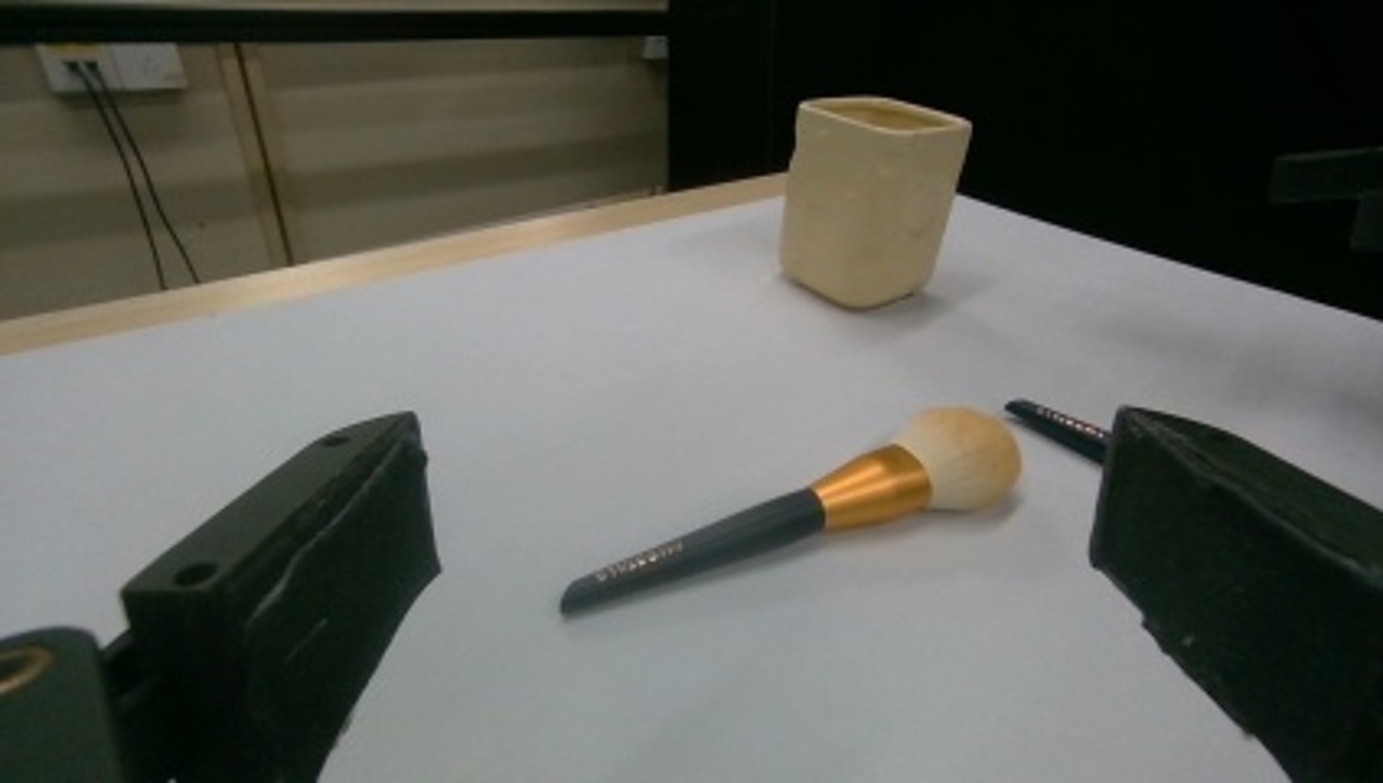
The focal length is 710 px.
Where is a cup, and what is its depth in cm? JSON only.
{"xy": [882, 148], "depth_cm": 37.7}
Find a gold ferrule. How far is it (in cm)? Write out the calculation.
Position in the image: (875, 487)
Edges: (861, 458), (882, 520)
Size in the image = sqrt((882 - 861)^2 + (520 - 458)^2) = 65 px
Physical size: about 2.4 cm
Depth = focal length * physical size / size in the image = 710 * 2.4 / 65 = 26.2 cm
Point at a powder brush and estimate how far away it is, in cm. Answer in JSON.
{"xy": [944, 468], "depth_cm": 27.1}
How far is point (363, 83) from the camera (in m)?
1.348
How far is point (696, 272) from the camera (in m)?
0.466
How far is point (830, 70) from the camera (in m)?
1.295
